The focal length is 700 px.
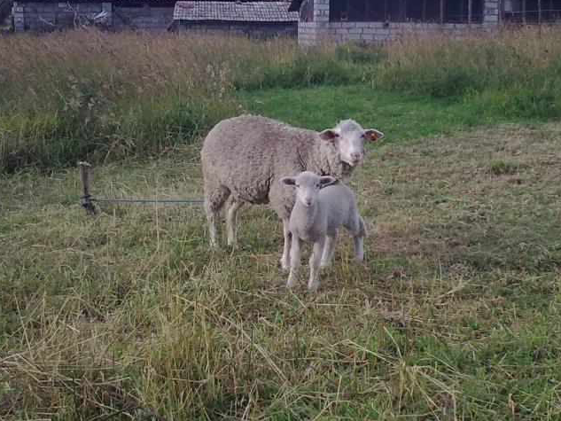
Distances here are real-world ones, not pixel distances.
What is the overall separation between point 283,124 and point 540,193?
248 cm

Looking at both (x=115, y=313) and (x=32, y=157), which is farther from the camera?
(x=32, y=157)

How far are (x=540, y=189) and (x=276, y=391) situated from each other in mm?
4189

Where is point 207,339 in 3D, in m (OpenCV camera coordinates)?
(-0.33, 0.59, 3.21)

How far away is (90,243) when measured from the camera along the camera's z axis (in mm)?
5426

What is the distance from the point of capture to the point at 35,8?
34.5 metres

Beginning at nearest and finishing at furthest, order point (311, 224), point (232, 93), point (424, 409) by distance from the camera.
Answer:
point (424, 409), point (311, 224), point (232, 93)

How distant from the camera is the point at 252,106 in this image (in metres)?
11.3

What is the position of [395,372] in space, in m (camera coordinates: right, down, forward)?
(0.53, 0.74, 3.16)

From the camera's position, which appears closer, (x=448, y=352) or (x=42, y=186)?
(x=448, y=352)

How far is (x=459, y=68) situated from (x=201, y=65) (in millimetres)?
4391

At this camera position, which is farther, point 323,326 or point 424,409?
point 323,326

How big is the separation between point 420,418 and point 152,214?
3.80 meters

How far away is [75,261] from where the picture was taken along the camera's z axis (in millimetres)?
4955

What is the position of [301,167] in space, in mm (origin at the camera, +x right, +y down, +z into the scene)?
(152, -298, 4956)

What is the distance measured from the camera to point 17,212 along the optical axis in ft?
21.3

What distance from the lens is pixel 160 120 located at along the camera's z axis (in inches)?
363

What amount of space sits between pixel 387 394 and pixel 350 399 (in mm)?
165

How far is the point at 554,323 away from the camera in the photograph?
354cm

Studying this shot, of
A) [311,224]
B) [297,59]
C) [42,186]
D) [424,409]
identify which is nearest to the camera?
[424,409]

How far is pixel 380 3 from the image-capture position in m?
27.6

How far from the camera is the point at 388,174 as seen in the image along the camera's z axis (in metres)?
7.38

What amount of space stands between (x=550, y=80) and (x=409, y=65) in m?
2.69
